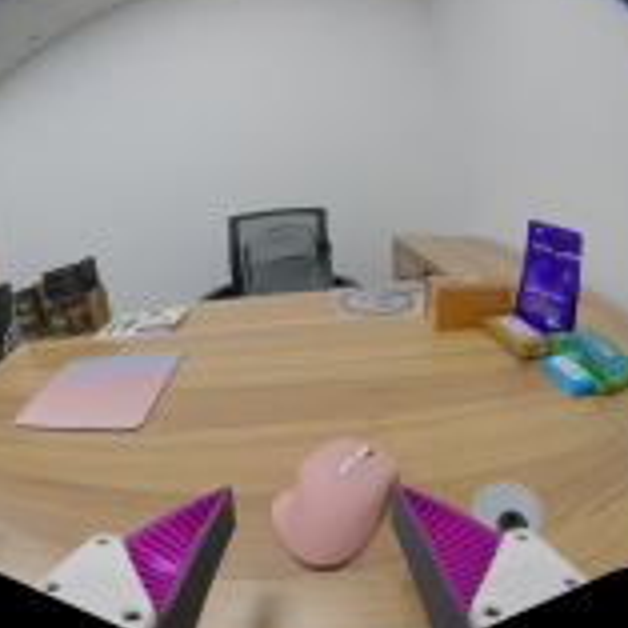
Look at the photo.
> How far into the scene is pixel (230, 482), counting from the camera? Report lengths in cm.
28.5 centimeters.
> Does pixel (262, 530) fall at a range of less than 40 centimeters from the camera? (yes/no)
Yes.
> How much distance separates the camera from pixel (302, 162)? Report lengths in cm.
171.4 centimeters.
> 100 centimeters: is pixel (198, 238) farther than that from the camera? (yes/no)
Yes.
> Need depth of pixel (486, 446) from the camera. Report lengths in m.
0.299 meters.
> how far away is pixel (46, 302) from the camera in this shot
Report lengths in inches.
25.9 inches.
